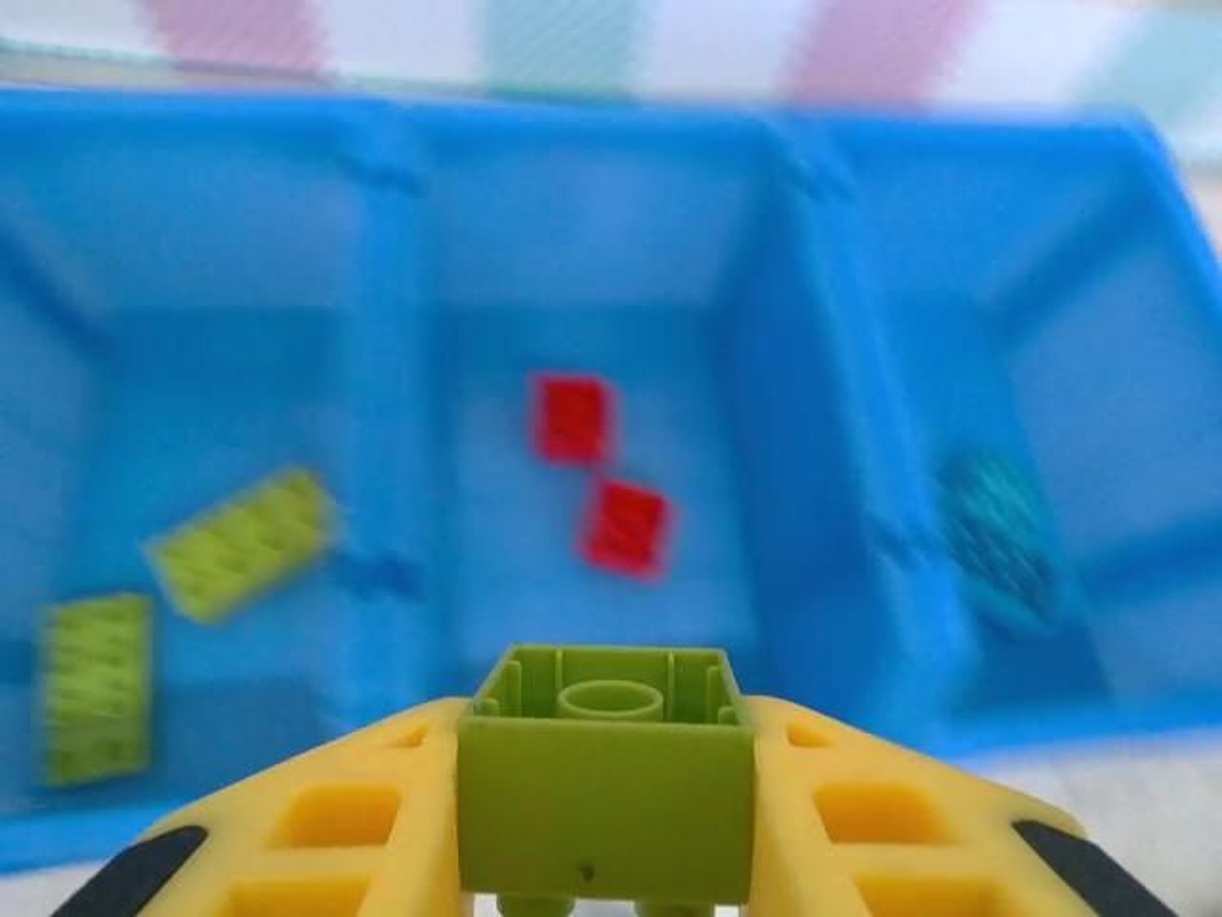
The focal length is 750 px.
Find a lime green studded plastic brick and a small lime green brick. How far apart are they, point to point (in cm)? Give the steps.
Lime green studded plastic brick: at (264, 533), depth ≈ 28.7 cm
Small lime green brick: at (608, 759), depth ≈ 7.6 cm
Offset across the image ≈ 13.0 cm
Depth offset = 28.7 − 7.6 = 21.1 cm
Total distance = √(offset across the image² + depth offset²) = √(13.0² + 21.1²) = 24.8 cm
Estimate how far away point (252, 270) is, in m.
0.319
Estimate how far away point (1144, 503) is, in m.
0.301
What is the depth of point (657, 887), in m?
0.075
